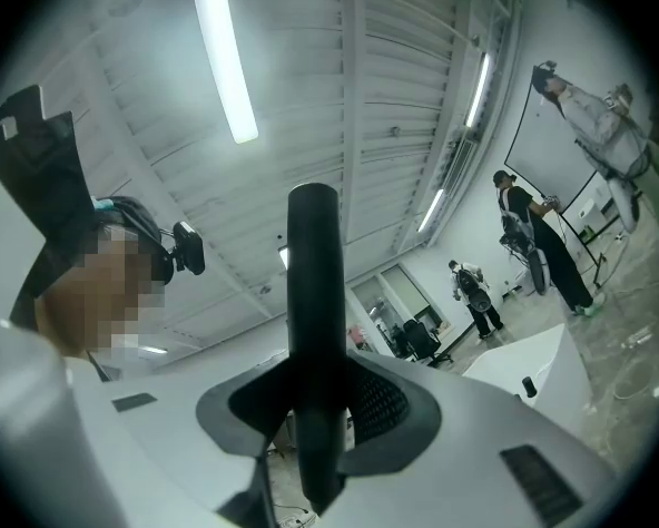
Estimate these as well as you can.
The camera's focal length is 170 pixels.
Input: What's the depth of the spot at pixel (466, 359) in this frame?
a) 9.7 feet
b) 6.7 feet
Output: b
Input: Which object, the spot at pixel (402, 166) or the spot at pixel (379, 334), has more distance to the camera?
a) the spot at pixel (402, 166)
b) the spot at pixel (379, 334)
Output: b
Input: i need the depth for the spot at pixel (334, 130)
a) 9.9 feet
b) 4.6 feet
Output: b
